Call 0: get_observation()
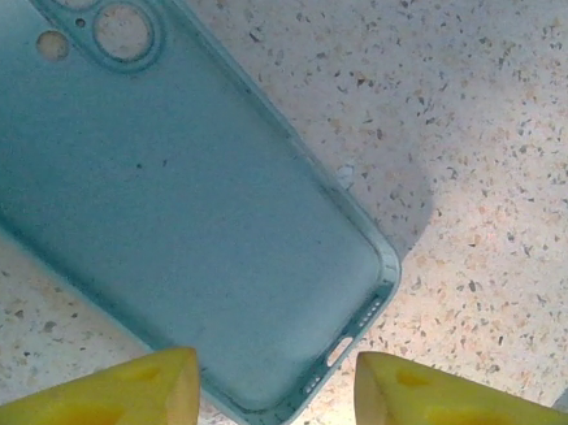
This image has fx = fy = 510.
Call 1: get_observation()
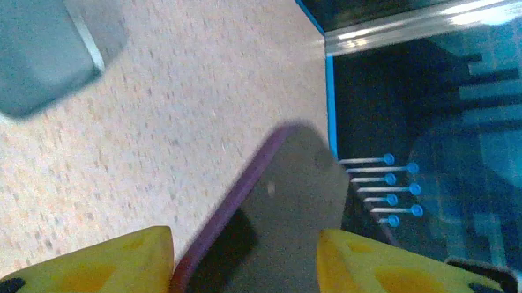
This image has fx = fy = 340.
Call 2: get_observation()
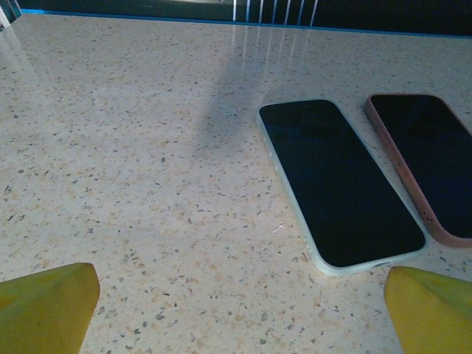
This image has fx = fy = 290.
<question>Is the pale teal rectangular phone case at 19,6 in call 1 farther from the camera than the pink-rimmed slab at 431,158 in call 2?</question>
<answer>nope</answer>
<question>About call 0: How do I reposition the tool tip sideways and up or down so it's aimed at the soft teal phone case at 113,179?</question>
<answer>4.5 centimetres left, 1.2 centimetres up</answer>
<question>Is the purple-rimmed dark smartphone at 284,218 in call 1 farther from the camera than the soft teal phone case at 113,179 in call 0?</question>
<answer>nope</answer>
